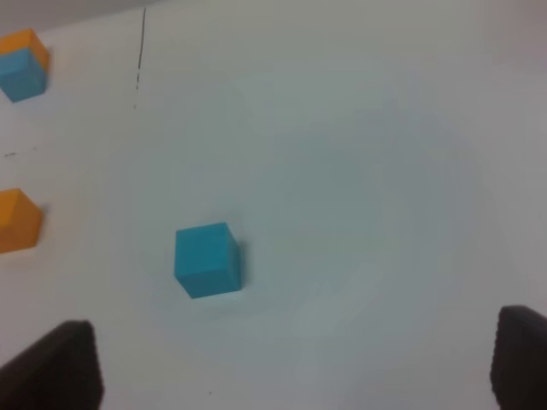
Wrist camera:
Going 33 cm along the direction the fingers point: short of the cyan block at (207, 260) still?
no
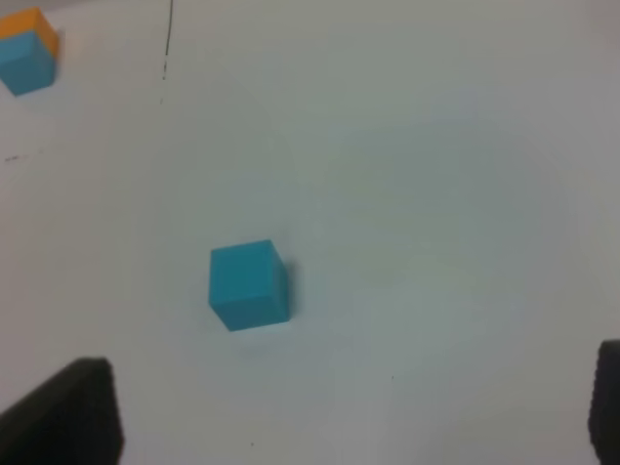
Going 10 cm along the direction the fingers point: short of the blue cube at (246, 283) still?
yes
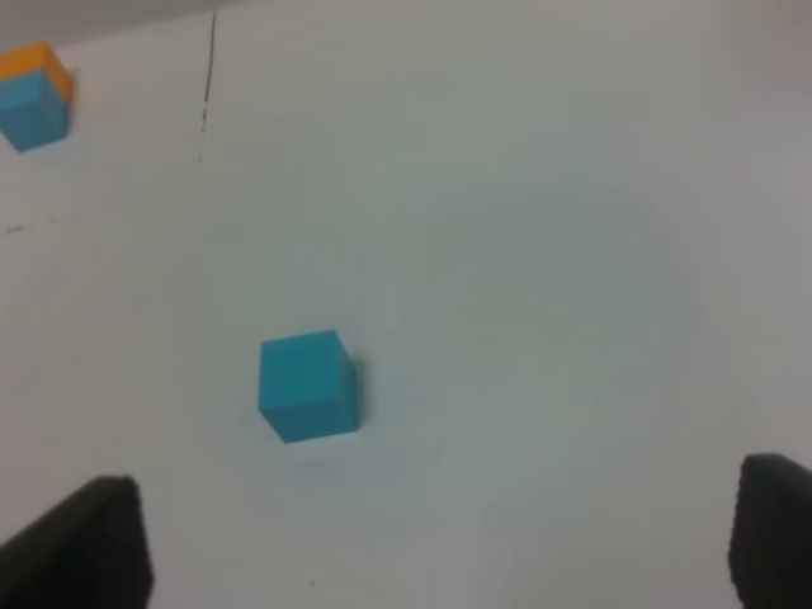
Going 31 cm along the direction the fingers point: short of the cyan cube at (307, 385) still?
no
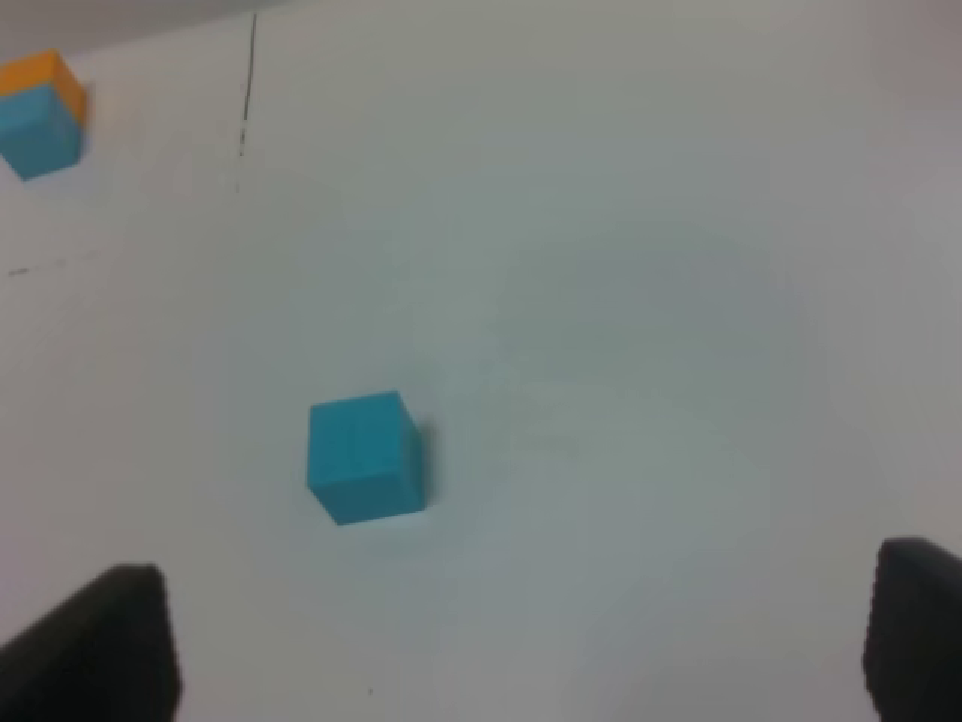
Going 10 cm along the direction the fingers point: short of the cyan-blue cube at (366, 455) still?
yes
